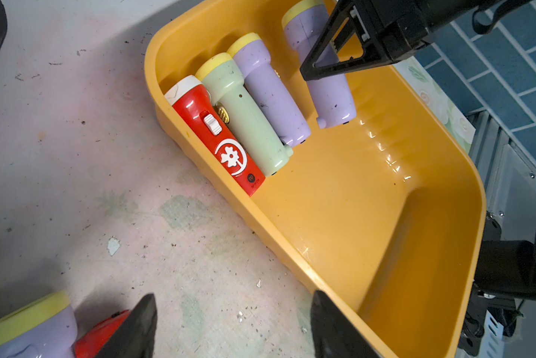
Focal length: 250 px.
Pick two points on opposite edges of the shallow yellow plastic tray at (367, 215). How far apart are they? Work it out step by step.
Physical size ~ 35.0 cm
Opposite edges: (197, 5), (465, 308)
Size in pixels = sqrt((465 - 197)**2 + (308 - 5)**2) = 405 px
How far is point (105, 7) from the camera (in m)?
0.27
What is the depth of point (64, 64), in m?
0.23
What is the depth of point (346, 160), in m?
0.32
